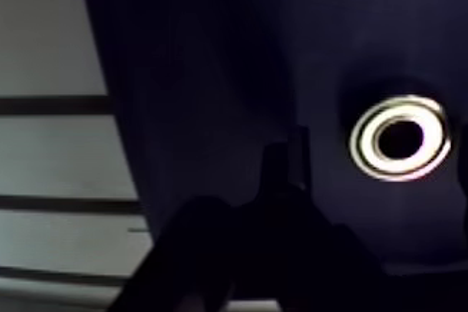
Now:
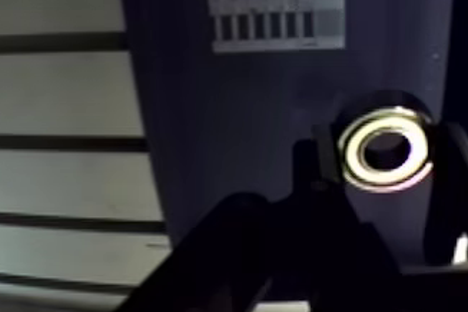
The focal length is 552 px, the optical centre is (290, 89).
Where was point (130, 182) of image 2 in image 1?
[101, 152]
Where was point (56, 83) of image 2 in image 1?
[5, 32]
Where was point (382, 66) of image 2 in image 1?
out of view
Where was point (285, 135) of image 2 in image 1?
[291, 88]
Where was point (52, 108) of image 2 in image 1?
[2, 63]
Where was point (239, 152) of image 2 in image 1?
[233, 112]
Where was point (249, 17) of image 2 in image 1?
out of view
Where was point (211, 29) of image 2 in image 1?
out of view
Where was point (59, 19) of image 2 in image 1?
out of view
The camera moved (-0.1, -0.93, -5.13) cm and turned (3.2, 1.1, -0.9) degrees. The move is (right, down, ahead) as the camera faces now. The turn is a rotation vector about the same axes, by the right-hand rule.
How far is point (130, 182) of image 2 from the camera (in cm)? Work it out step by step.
Same point in image 1: (101, 152)
Lens distortion: too large to triangulate
Estimated depth ≈ 24.8 cm
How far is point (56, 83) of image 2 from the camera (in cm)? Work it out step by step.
Same point in image 1: (5, 32)
Lens distortion: too large to triangulate
Estimated depth ≈ 22.2 cm
